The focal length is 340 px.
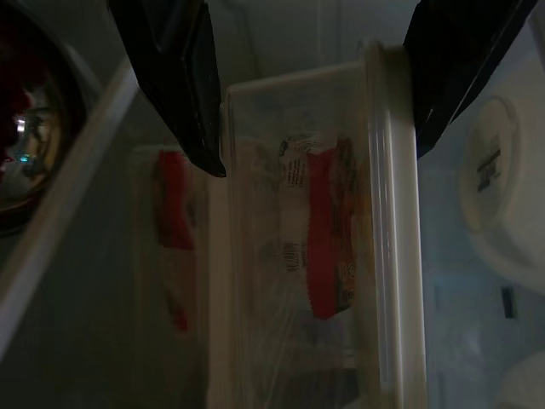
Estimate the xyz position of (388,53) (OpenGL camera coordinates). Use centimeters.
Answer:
(2.8, 3.8, -8.0)

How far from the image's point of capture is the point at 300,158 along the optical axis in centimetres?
11.4

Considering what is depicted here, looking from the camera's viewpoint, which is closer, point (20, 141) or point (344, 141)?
point (344, 141)

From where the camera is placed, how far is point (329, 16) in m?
0.303

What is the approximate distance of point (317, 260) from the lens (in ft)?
0.387

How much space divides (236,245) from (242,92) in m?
0.053

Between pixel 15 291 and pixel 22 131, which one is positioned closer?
pixel 15 291

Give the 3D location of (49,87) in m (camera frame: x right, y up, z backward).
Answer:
(-0.194, 0.108, -0.288)

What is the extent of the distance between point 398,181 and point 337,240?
35 millimetres

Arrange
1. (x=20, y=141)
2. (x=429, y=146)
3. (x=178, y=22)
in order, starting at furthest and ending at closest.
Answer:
(x=20, y=141) → (x=429, y=146) → (x=178, y=22)

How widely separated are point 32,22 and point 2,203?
0.147 m

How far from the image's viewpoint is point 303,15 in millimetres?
308

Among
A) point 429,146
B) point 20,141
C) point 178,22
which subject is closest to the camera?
point 178,22

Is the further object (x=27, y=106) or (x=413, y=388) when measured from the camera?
(x=27, y=106)

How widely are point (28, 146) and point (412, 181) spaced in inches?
12.04

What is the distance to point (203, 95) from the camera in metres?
0.080

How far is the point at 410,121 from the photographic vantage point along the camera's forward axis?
0.270 feet

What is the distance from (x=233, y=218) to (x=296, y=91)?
4.9 cm

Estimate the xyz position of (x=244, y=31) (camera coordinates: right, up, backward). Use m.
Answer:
(-0.029, 0.181, -0.334)

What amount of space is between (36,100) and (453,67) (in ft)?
1.074

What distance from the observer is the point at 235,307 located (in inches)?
4.98

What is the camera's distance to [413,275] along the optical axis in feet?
0.289

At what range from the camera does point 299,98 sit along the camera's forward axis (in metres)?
0.110
